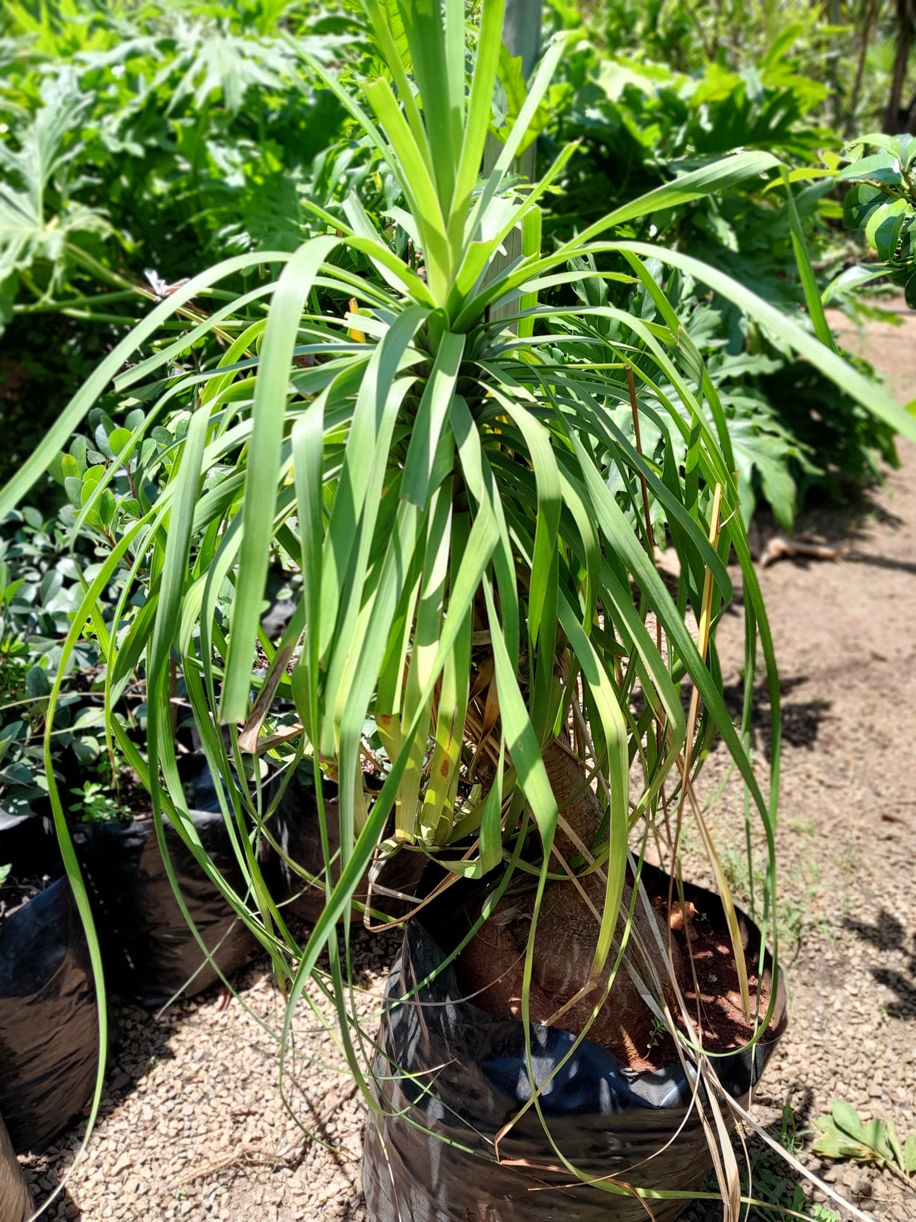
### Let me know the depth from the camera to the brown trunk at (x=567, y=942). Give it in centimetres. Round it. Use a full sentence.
From the viewpoint of this photo, the brown trunk at (x=567, y=942) is 114 cm away.

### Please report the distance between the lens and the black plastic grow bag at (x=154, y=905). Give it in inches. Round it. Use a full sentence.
The distance from the camera to the black plastic grow bag at (x=154, y=905) is 56 in.

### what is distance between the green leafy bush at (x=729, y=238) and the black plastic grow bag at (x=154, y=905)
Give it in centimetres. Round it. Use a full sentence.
Measured point to point, the green leafy bush at (x=729, y=238) and the black plastic grow bag at (x=154, y=905) are 133 cm apart.

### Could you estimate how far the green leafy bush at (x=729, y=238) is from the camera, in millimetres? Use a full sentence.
The green leafy bush at (x=729, y=238) has a depth from the camera of 1989 mm.

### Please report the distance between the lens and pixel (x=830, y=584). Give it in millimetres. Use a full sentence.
Pixel (x=830, y=584) is at a depth of 2394 mm.

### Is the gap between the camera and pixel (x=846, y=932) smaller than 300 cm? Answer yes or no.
Yes

